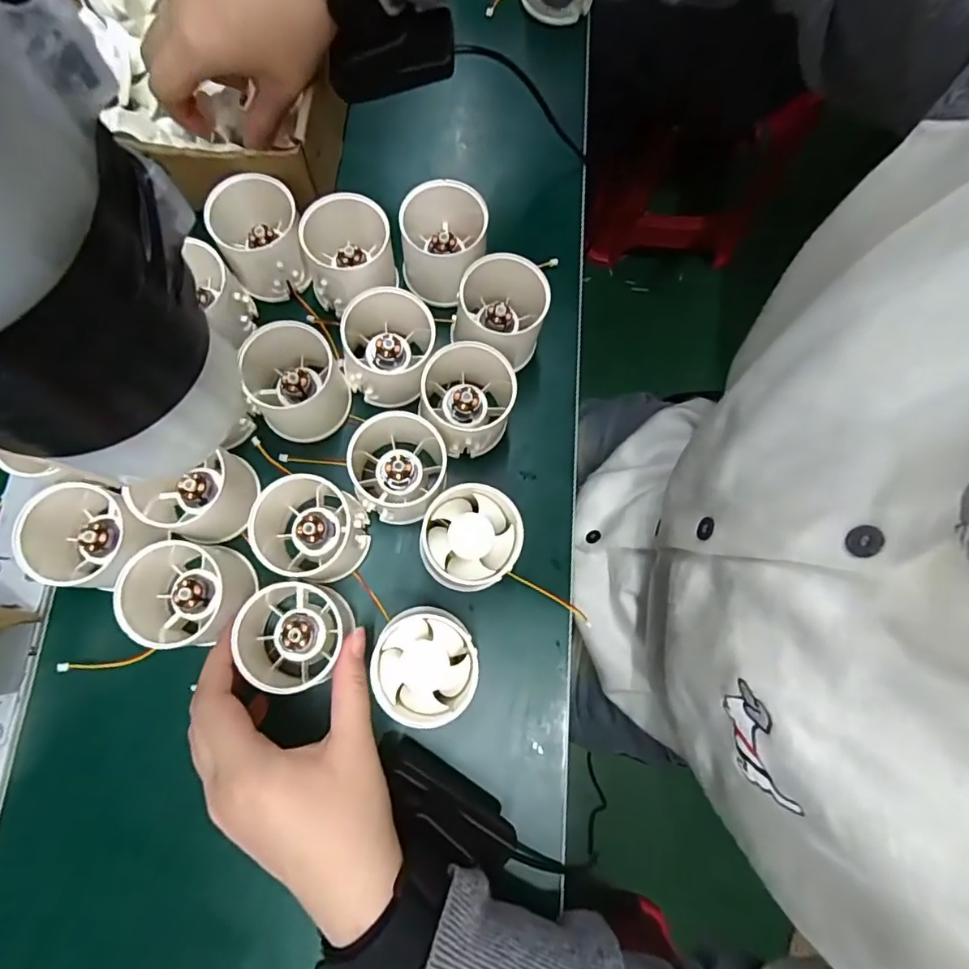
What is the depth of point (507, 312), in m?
0.303
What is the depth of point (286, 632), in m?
0.252
